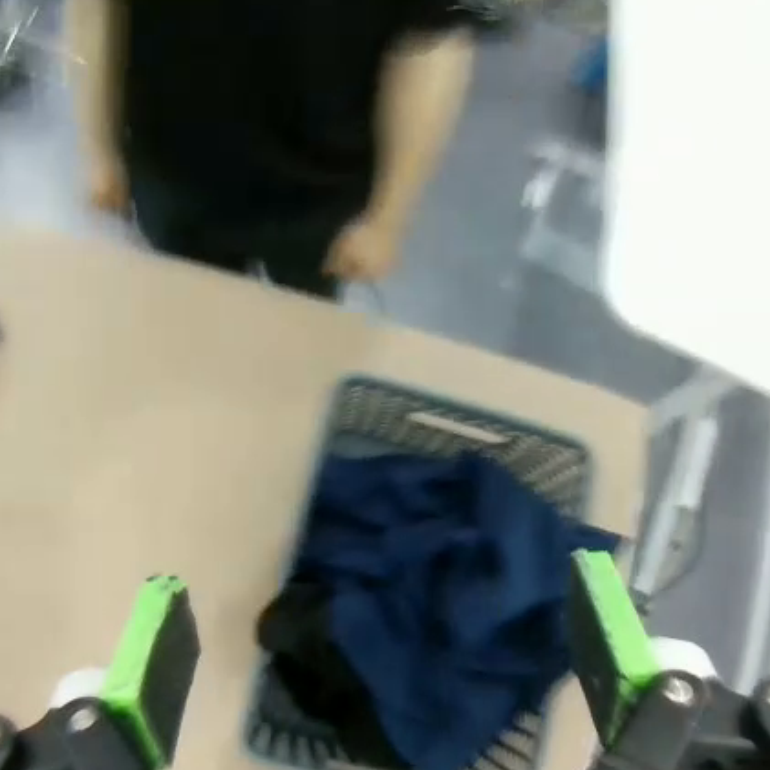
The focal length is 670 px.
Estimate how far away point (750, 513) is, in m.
1.689
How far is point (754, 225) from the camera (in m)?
0.823
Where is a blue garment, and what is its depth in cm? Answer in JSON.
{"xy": [441, 560], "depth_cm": 39.3}
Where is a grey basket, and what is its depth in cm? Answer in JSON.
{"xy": [377, 416], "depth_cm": 57.0}
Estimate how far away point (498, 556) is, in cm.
38.9
